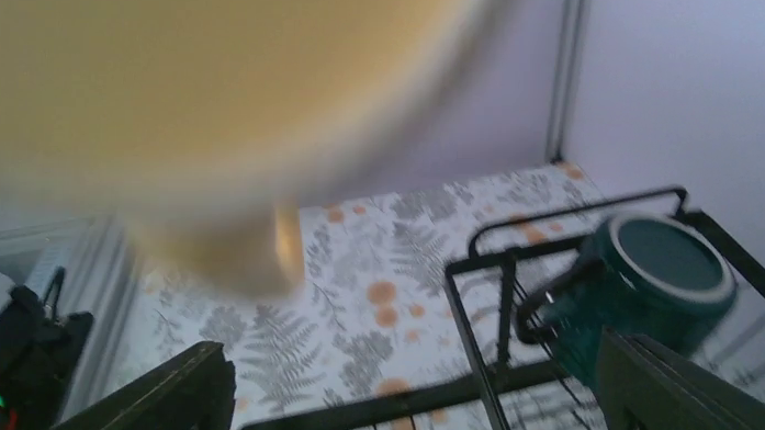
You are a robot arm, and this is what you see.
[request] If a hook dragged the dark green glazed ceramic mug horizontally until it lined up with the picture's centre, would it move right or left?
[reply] Left
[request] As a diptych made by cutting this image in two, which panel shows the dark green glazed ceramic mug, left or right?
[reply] Right
